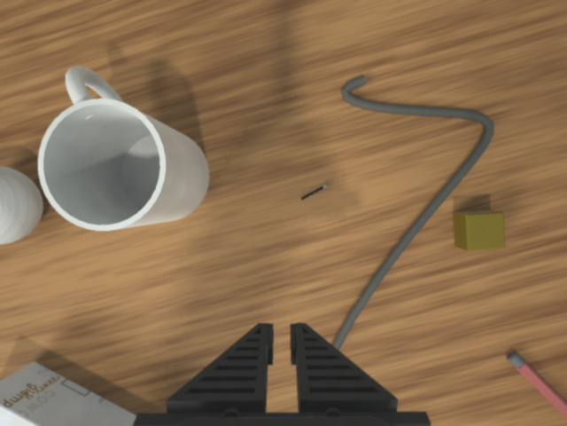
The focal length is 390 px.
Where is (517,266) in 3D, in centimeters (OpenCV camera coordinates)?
(17.4, 4.0, 28.9)

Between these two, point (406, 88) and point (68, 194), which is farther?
point (406, 88)

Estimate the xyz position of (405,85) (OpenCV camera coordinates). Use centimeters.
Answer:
(9.0, -9.4, 28.9)

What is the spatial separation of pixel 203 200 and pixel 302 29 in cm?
14.9

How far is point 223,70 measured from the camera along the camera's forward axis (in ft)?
0.97

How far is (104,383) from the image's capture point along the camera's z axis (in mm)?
311

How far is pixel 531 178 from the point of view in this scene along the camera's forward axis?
28.6cm

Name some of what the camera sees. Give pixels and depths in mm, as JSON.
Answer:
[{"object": "cube", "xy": [479, 230], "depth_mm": 265}, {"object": "mug", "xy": [117, 161], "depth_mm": 290}, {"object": "pencil", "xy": [538, 382], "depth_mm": 283}, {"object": "bolt", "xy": [314, 192], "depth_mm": 292}]

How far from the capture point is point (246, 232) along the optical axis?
0.30 metres

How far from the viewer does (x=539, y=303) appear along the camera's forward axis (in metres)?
0.29

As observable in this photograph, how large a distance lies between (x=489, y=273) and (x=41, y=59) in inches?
14.98

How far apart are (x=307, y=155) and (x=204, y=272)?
120 millimetres

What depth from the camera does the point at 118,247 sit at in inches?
12.06

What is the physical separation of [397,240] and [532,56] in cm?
16.5

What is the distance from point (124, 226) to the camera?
0.689ft

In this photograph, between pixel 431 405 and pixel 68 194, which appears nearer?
pixel 68 194

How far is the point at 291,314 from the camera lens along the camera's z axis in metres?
0.30
